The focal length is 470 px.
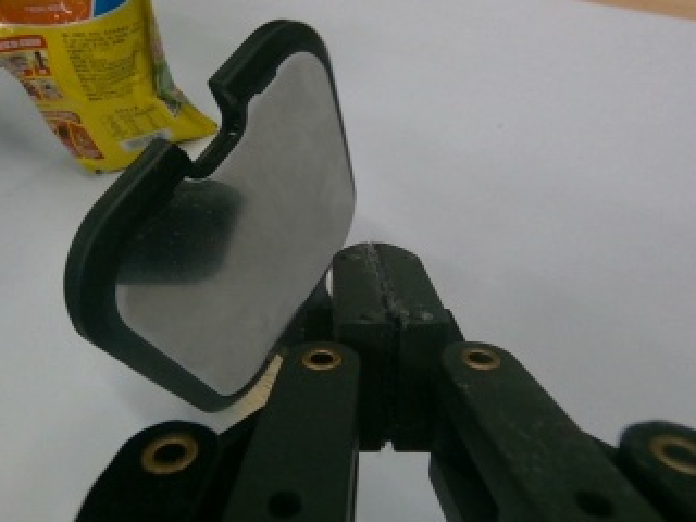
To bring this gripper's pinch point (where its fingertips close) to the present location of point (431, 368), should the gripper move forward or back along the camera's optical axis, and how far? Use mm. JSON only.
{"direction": "back", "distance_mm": 31}

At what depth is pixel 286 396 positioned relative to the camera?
0.065 metres

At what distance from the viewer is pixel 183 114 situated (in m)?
0.306

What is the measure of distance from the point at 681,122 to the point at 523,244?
11.3 centimetres

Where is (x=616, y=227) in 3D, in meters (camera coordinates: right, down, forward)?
(0.128, -0.016, 0.229)

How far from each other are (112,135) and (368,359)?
281mm

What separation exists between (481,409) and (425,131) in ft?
0.813

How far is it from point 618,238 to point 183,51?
1.177 ft

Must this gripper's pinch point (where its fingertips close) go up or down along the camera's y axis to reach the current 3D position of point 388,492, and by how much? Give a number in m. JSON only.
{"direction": "down", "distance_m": 0.086}

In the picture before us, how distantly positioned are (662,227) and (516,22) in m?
0.183

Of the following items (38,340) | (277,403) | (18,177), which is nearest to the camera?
(277,403)

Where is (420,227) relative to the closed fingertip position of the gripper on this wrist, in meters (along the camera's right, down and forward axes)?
(0.033, -0.024, 0.140)

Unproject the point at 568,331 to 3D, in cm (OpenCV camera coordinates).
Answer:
(9.5, 3.1, 20.7)

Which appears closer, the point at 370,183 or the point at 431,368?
the point at 431,368

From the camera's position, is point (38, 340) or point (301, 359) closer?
point (301, 359)

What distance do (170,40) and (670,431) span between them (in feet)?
1.493

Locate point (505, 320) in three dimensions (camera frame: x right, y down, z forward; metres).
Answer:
(0.071, 0.027, 0.216)

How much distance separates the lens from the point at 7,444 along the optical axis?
0.233m

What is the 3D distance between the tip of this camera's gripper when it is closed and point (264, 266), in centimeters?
2.6

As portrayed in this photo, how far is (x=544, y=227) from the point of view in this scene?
0.237m

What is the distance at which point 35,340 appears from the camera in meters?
0.266

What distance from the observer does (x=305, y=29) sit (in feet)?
0.303

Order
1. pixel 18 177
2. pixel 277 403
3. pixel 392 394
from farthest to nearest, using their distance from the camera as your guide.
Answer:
pixel 18 177 → pixel 392 394 → pixel 277 403

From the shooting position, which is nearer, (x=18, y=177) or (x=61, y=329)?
(x=61, y=329)

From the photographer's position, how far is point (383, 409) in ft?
0.275

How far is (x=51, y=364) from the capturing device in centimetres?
25.4

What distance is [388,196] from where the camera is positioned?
0.880 ft
